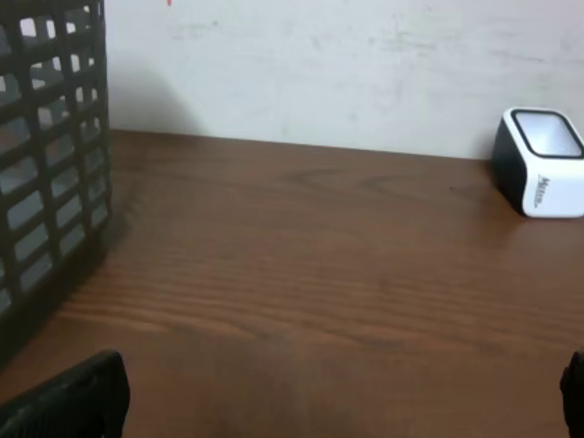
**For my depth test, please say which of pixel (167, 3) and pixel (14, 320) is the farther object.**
Pixel (167, 3).

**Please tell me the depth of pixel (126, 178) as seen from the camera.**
About 20.5 inches.

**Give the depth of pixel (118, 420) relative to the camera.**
About 3.9 inches.

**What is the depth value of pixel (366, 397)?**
About 11.2 inches.

